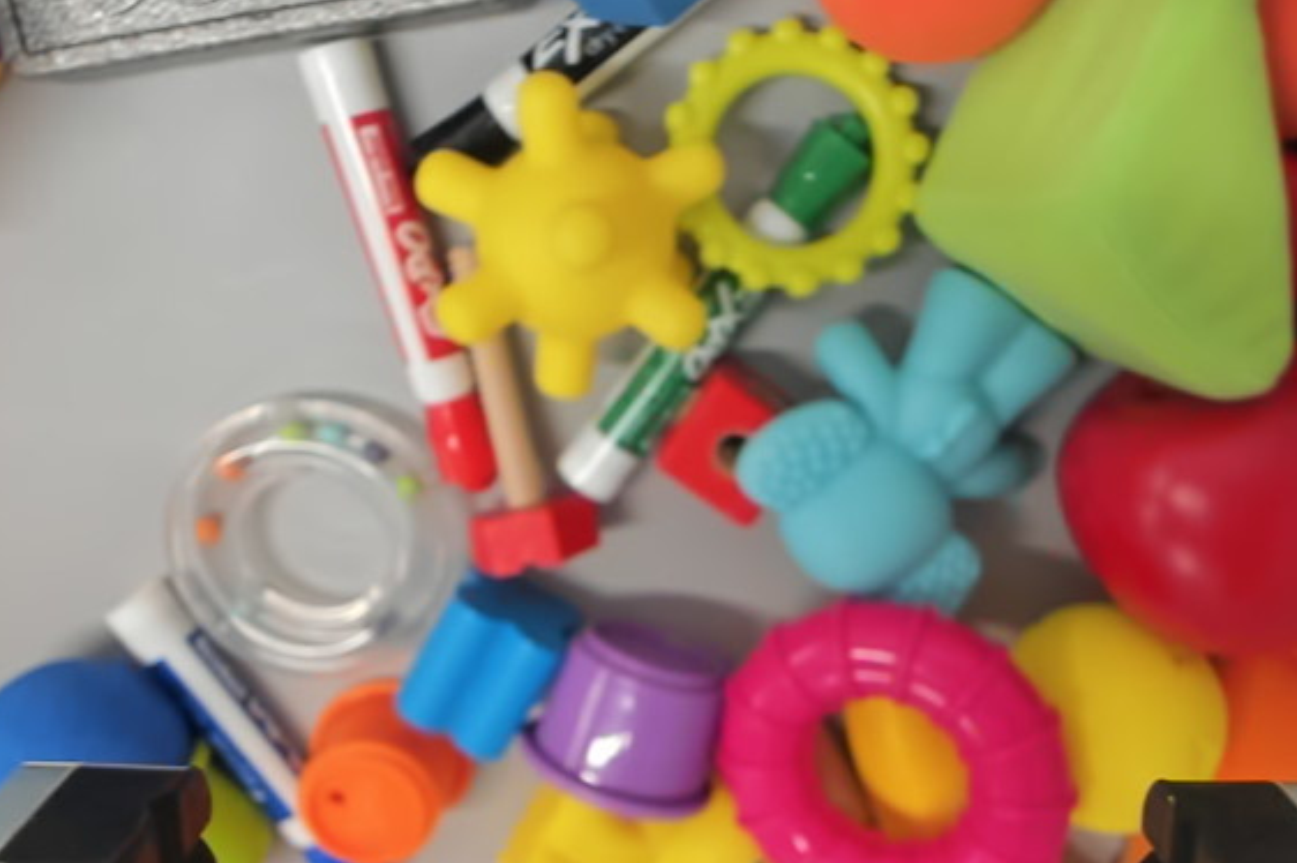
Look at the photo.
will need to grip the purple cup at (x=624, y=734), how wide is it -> Around 4.9 cm
